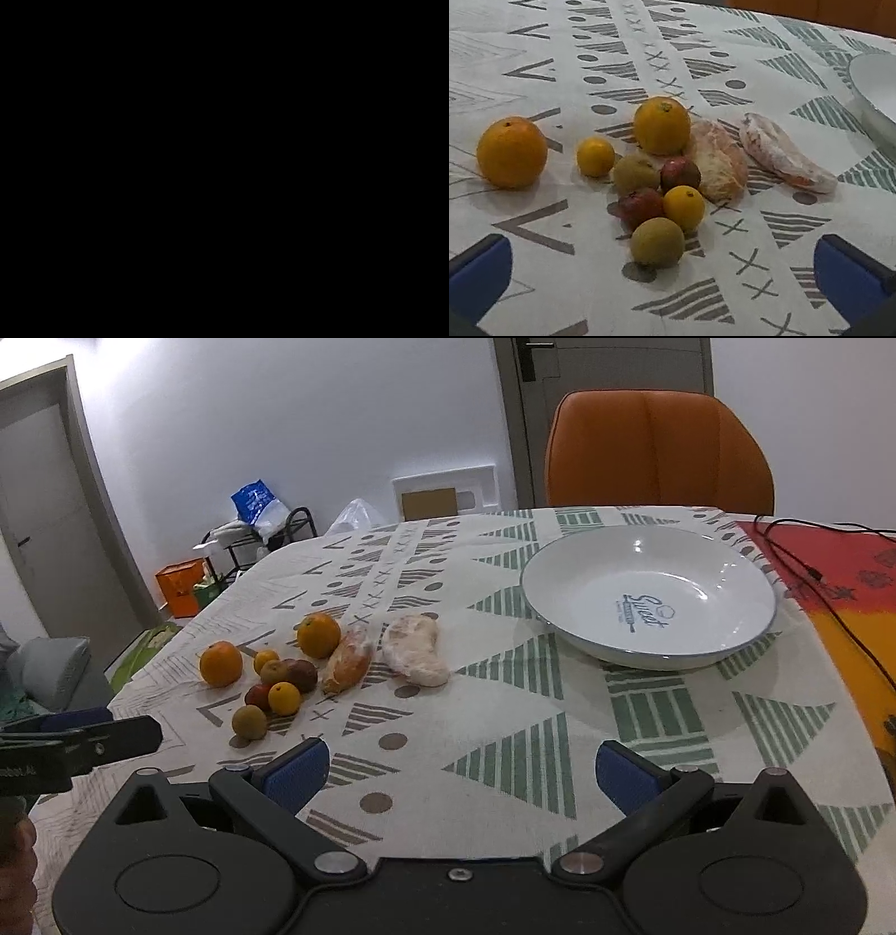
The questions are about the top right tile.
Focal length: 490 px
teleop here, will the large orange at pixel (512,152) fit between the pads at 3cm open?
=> no
